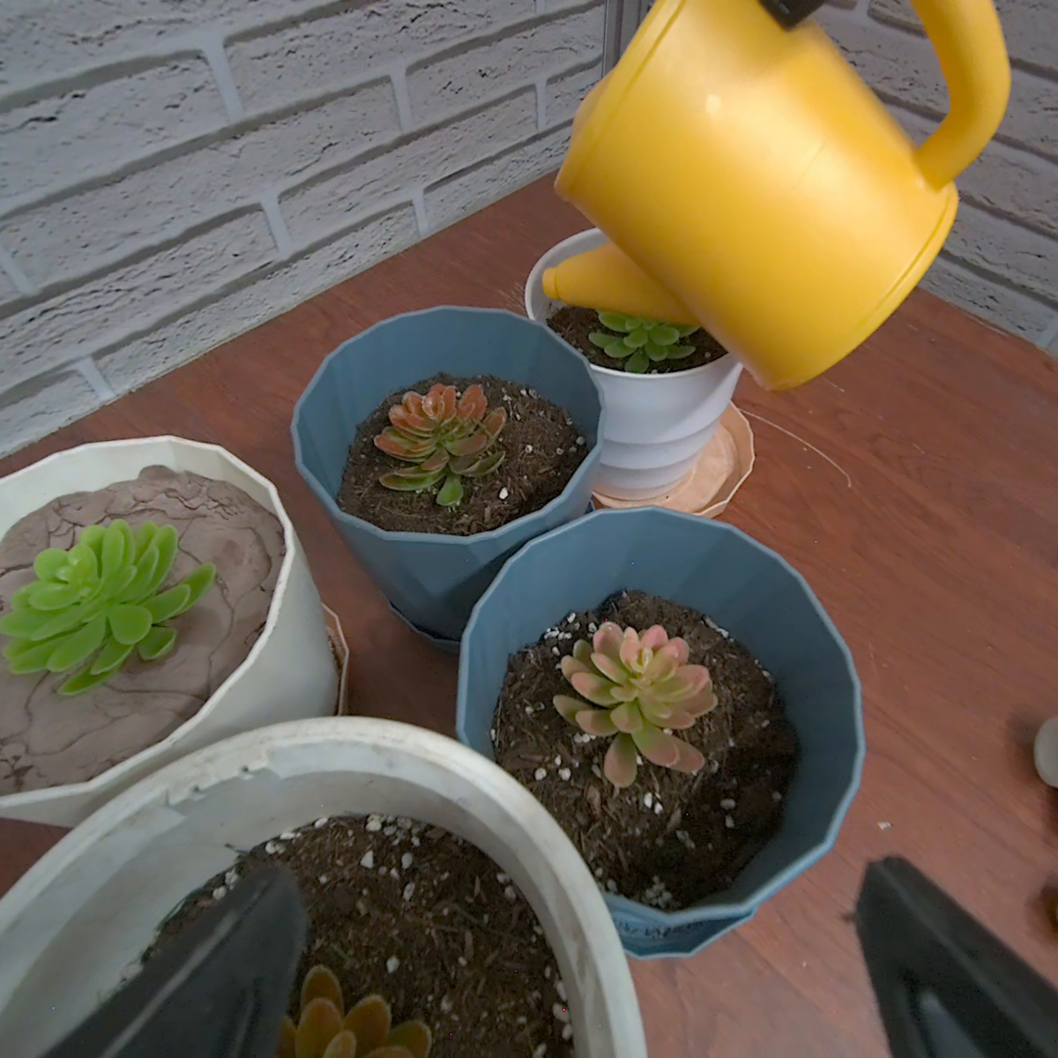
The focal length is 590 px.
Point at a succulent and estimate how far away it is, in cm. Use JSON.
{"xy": [89, 607], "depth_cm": 20.7}
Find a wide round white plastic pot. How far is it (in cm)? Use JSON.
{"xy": [54, 945], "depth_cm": 15.2}
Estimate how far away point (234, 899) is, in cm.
8.4
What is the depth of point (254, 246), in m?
0.480
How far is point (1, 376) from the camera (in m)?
0.401
